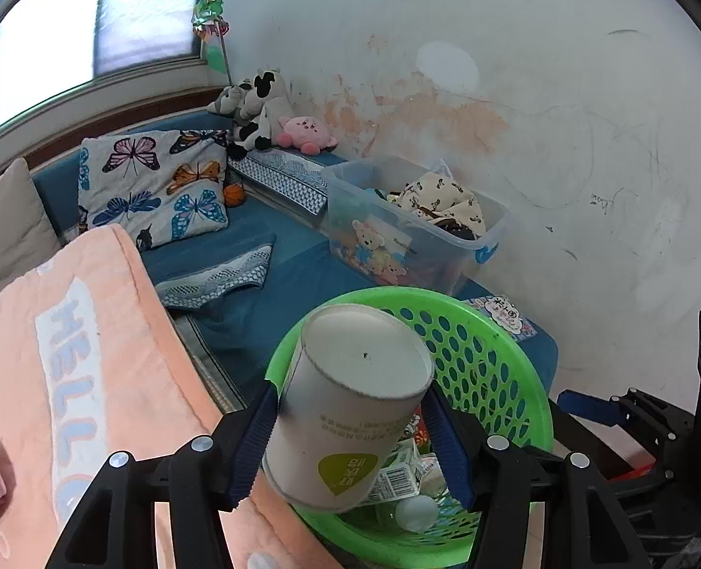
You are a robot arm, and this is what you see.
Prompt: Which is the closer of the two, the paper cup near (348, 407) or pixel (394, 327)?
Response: the paper cup near (348, 407)

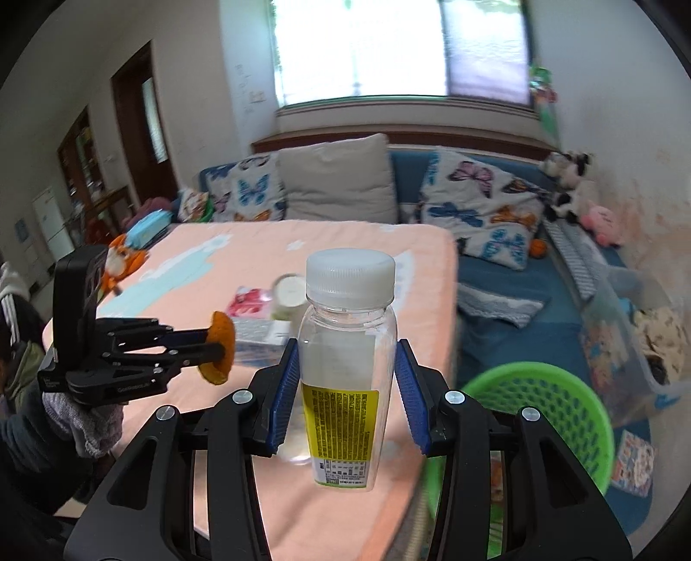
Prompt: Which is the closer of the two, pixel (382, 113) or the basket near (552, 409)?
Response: the basket near (552, 409)

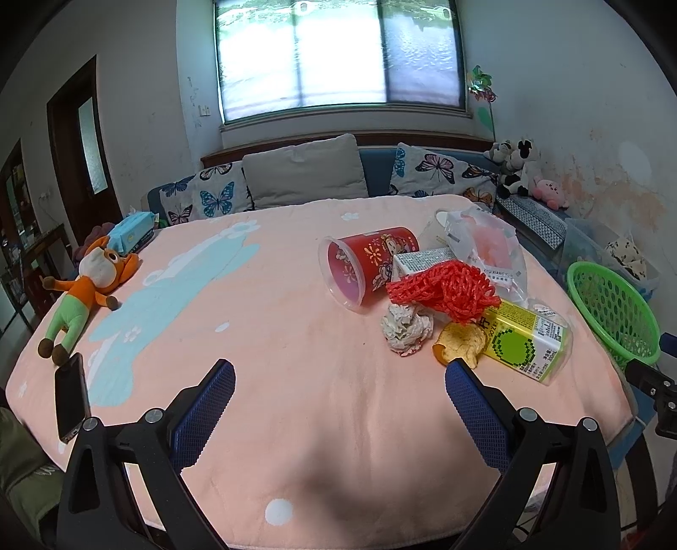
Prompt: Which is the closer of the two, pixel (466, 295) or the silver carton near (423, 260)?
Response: pixel (466, 295)

